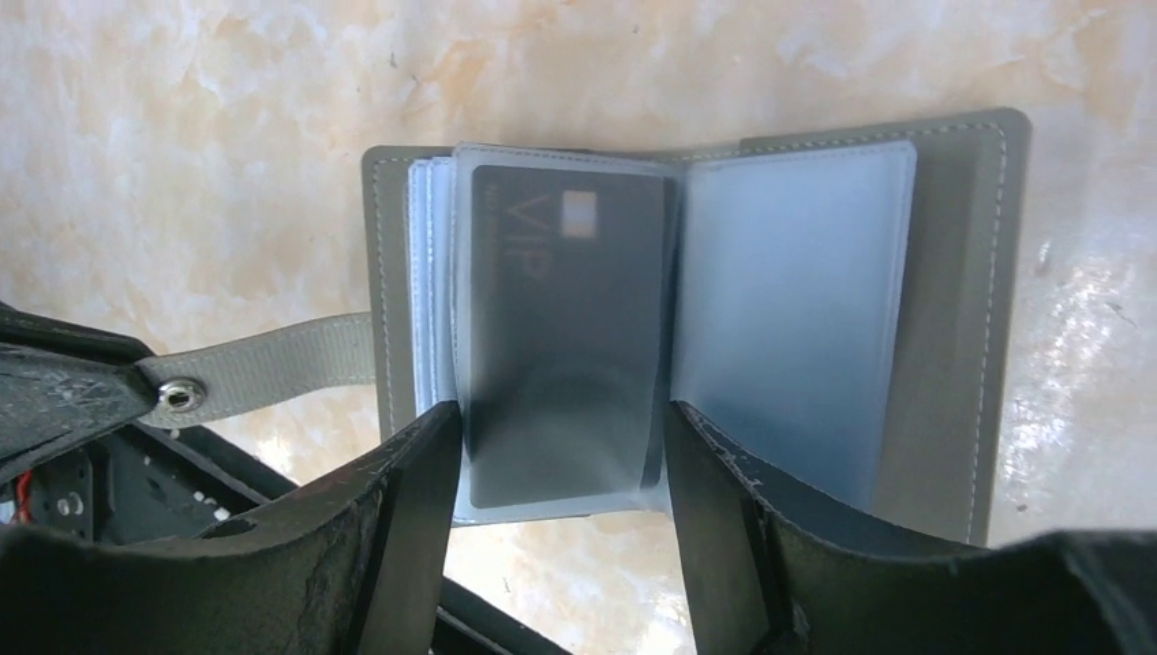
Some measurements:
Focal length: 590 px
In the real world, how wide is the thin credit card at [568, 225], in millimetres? 49 millimetres wide.
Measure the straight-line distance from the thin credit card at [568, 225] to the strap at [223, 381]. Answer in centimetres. They're about 9.4 centimetres apart.
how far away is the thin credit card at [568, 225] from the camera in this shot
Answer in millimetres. Approximately 141 millimetres.
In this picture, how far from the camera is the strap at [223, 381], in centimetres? I'd say 14.6 centimetres.
